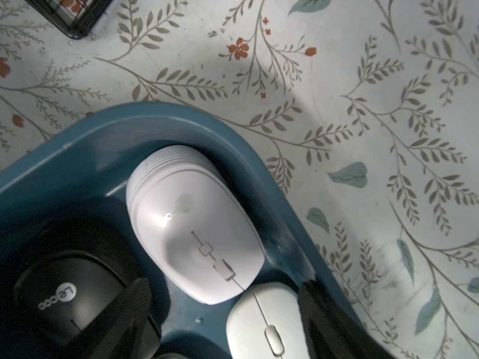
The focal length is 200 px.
move to the white mouse at <266, 334> in tool frame: 2 cm right / 5 cm down / 1 cm forward.
left/right shift for the dark teal storage box at <82, 165>: 6 cm left.
the dark teal storage box at <82, 165> approach depth from the fingertips: 2 cm.
